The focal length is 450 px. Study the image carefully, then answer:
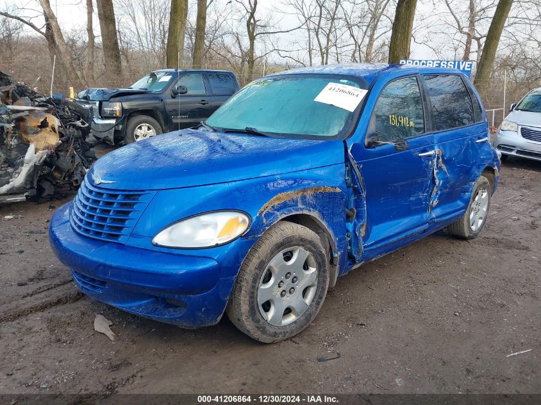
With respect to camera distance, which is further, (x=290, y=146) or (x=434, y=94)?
(x=434, y=94)

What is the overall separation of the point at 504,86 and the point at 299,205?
1728 cm

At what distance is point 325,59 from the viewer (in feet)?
92.7

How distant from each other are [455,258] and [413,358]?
2142 millimetres

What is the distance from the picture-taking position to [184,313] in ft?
8.61

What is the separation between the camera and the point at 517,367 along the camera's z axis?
2.88 meters

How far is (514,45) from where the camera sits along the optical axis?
20554 millimetres

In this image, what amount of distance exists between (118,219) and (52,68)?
600 inches

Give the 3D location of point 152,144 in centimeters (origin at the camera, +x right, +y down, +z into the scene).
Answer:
(-95, -47, 357)

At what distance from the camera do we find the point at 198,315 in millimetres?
2629

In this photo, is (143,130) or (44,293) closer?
(44,293)

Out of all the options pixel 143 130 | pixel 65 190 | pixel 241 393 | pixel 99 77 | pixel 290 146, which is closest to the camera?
pixel 241 393

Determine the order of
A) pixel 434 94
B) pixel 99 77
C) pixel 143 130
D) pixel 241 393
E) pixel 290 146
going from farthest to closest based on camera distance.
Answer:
pixel 99 77 > pixel 143 130 > pixel 434 94 > pixel 290 146 > pixel 241 393

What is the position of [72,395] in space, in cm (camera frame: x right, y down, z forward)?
(-109, 107, 247)

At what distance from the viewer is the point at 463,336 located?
3224mm

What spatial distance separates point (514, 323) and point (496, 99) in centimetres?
1592

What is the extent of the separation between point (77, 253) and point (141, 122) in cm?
764

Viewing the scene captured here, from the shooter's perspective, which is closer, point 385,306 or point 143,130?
point 385,306

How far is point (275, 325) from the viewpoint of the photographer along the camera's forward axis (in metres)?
2.94

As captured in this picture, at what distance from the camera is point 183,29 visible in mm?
14744

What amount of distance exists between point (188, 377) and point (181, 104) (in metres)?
8.64

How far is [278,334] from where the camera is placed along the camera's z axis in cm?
296

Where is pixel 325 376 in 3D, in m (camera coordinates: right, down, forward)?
(0.33, 1.06, 2.70)
